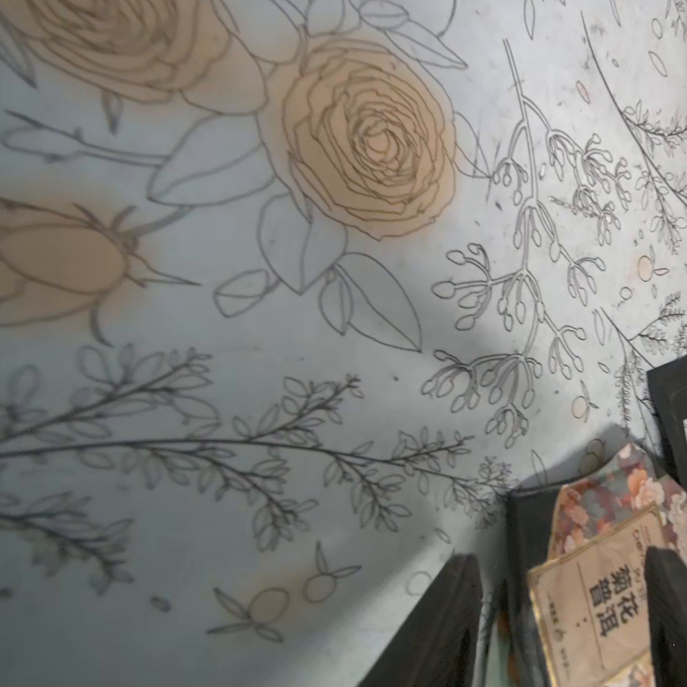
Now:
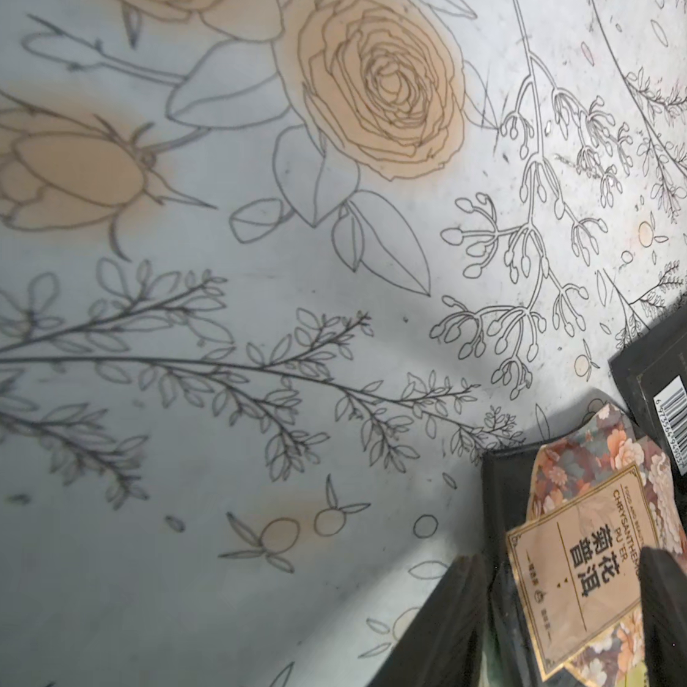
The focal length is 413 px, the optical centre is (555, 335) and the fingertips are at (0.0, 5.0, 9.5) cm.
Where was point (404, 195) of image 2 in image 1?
[393, 254]
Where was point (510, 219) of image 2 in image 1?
[503, 267]
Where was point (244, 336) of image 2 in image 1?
[230, 410]
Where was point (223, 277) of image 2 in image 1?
[207, 354]
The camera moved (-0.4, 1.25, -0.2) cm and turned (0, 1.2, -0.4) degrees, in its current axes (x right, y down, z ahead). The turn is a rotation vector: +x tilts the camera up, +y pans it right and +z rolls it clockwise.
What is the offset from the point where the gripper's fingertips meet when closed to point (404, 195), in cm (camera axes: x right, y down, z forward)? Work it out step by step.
Same point in image 1: (393, 254)
Lens distortion: small
Without the rotation = (393, 254) rotated by (0, -1.2, 0.4) degrees = (384, 252)
Parallax in y = 252 - 195 = 57 px
Pixels from centre = 252 - 335 = -83 px
Depth = (focal length × move down - pixels from centre × move ahead) / parallax = (413 × 1.25 - (-83) × (-0.2)) / 57 = (516.25 - 16.6) / 57 = 499.65 / 57 = 8.8 cm
Right of the camera ≈ -3.2 cm
Down from the camera ≈ -2.8 cm
From the fingertips = (right, down, depth) - fingertips = (-3.2, -2.8, 8.8) - (0.0, 5.0, 9.5) = (-3.2, -7.8, -0.7) cm
Between the fingers? no
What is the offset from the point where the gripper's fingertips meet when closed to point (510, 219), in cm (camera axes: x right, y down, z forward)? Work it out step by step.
Same point in image 1: (503, 267)
Lens distortion: small
Without the rotation = (503, 267) rotated by (0, -1.2, 0.4) degrees = (495, 266)
Parallax in y = 266 - 219 = 47 px
Pixels from centre = 266 - 335 = -69 px
Depth = (focal length × move down - pixels from centre × move ahead) / parallax = (413 × 1.25 - (-69) × (-0.2)) / 47 = (516.25 - 13.8) / 47 = 502.45 / 47 = 10.7 cm
Right of the camera ≈ -1.2 cm
Down from the camera ≈ -2.8 cm
From the fingertips = (right, down, depth) - fingertips = (-1.2, -2.8, 10.7) - (0.0, 5.0, 9.5) = (-1.2, -7.8, 1.2) cm
Between the fingers? no
